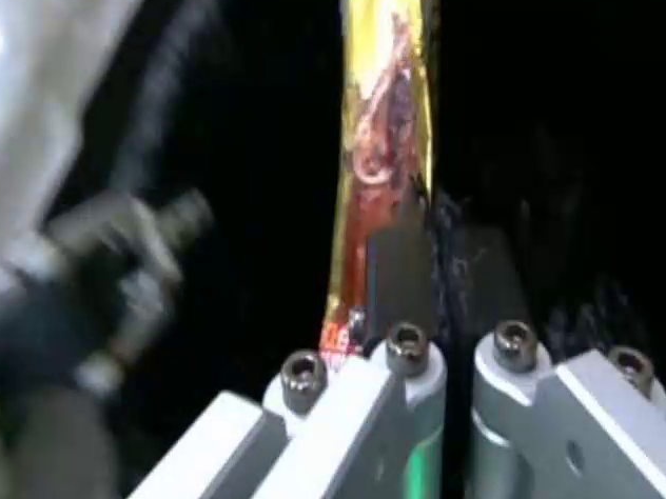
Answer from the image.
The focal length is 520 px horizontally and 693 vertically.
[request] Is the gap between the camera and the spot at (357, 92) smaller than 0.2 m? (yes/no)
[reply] yes
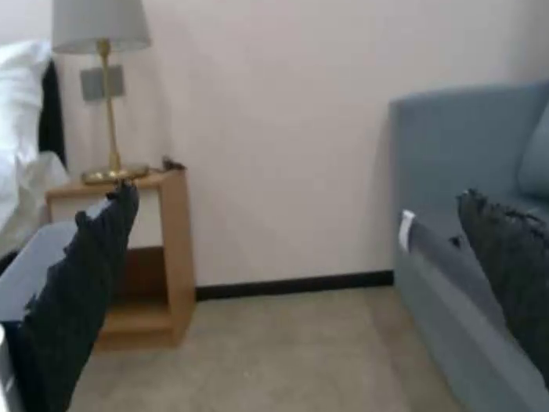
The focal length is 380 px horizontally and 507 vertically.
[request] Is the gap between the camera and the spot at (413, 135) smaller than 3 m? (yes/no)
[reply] yes
